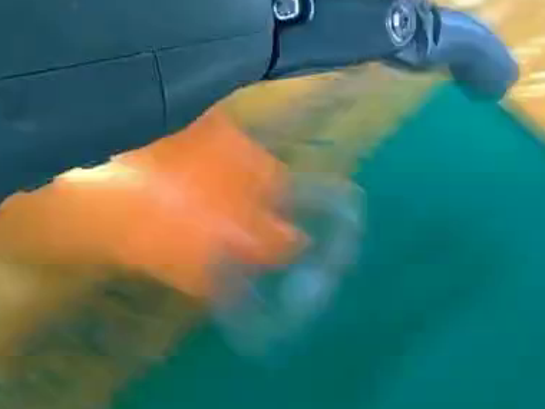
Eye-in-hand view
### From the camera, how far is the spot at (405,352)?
roughly 23.5 cm

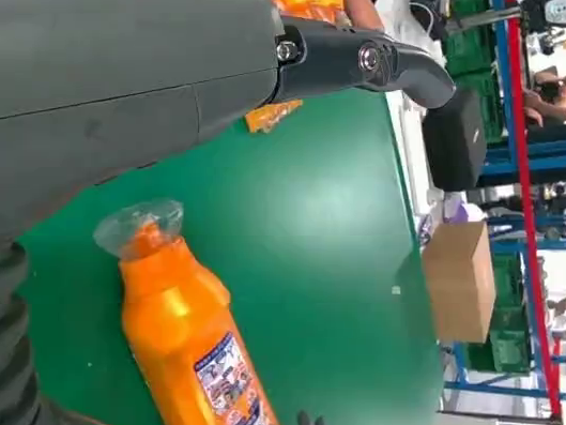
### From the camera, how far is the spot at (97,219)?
roughly 35.0 cm

